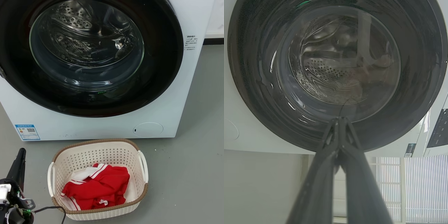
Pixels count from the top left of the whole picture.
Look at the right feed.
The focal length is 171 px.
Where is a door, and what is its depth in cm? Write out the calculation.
Location: (254, 79)
Edges: (231, 72), (444, 72)
Size in the image = 444 - 231 = 213 px
True size: about 49.6 cm
Depth = focal length * true size / size in the image = 171 * 49.6 / 213 = 39.8 cm
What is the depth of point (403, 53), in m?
0.383
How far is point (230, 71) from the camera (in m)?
0.442
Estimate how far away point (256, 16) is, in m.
0.342
